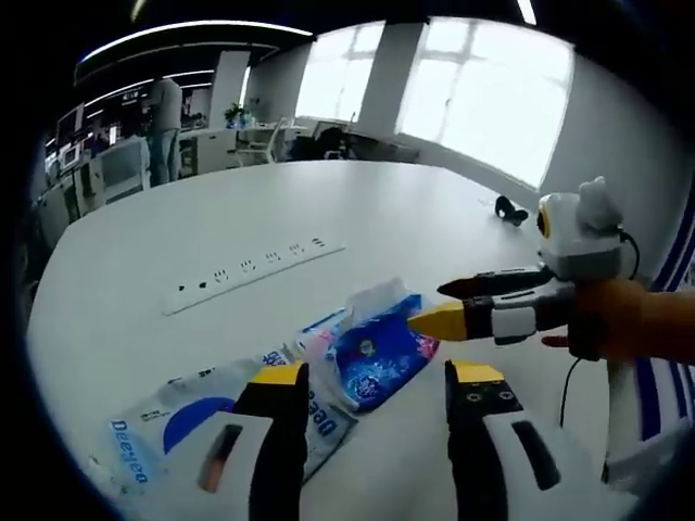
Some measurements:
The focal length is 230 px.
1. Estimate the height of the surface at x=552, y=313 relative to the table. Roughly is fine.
roughly 139 mm
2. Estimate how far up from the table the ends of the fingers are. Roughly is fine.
roughly 90 mm
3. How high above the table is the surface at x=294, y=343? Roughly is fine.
roughly 0 mm
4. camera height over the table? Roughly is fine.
roughly 202 mm
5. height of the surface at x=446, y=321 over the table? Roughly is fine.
roughly 105 mm
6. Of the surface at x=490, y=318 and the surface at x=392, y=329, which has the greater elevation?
the surface at x=490, y=318
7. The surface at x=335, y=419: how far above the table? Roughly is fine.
roughly 23 mm
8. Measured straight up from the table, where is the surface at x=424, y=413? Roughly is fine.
roughly 0 mm
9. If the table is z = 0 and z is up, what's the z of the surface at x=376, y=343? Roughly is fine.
roughly 20 mm
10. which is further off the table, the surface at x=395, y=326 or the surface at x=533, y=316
the surface at x=533, y=316
